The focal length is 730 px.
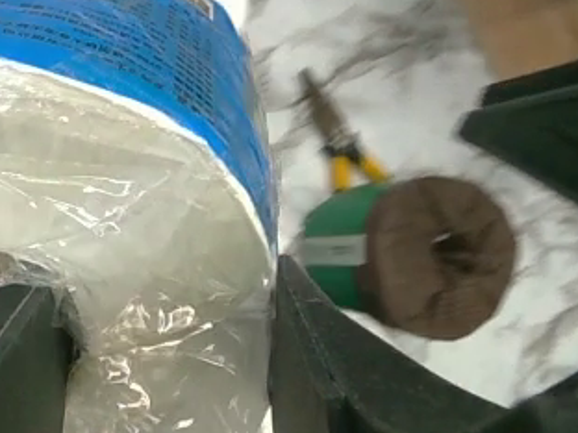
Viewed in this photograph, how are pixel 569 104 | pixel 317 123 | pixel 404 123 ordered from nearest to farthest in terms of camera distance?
pixel 569 104 < pixel 317 123 < pixel 404 123

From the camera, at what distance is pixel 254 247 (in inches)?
5.06

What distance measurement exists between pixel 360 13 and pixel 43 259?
1.899ft

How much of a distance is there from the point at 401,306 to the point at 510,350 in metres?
0.216

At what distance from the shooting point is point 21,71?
10.6cm

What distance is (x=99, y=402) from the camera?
0.444 ft

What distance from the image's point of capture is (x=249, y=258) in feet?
0.424

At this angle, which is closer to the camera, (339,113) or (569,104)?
(569,104)

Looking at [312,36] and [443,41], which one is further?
[443,41]

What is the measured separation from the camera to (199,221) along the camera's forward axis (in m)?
0.124

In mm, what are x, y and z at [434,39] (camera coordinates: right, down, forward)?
(134, -165, 685)

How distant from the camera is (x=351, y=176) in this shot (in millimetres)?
605

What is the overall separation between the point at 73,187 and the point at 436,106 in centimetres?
58.5

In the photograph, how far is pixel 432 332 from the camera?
485mm

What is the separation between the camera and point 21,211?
0.118 metres

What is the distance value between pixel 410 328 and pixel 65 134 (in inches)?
15.41

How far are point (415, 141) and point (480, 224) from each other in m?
0.167

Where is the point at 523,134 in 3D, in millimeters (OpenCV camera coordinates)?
(96, -34, 309)

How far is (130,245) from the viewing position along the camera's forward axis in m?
0.124

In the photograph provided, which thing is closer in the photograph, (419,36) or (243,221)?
(243,221)

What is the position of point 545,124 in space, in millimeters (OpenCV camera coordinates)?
(103, -38, 306)

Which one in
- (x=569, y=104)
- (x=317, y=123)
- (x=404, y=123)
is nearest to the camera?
(x=569, y=104)

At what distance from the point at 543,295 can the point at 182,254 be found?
604 millimetres
